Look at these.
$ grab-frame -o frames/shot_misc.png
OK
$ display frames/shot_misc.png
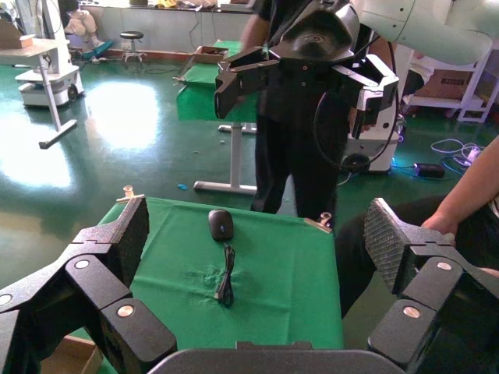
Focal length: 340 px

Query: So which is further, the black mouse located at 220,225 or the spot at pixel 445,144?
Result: the spot at pixel 445,144
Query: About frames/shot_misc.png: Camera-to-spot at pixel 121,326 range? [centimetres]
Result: 8 centimeters
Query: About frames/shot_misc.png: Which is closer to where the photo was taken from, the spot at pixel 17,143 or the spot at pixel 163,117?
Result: the spot at pixel 17,143
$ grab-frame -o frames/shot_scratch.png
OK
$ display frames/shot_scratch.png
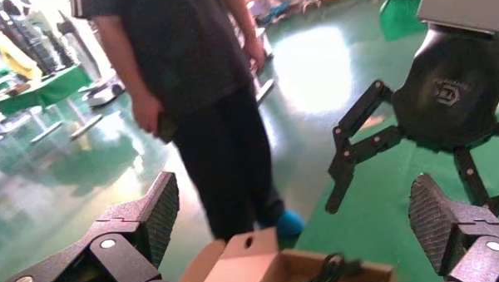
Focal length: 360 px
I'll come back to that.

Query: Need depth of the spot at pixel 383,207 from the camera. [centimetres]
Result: 62 centimeters
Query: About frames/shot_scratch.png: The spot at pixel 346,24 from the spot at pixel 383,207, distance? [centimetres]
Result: 367 centimeters
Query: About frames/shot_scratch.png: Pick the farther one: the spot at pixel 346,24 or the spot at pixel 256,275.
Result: the spot at pixel 346,24
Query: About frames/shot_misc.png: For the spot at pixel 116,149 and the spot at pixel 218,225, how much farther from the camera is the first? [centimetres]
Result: 181 centimeters
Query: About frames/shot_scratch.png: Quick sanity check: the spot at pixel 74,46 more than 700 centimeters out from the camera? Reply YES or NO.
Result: NO
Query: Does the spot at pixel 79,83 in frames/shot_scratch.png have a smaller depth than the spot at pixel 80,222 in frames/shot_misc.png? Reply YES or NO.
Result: NO
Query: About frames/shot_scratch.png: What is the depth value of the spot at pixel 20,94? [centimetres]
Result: 352 centimeters
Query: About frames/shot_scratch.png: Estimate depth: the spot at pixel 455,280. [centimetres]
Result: 8 centimeters
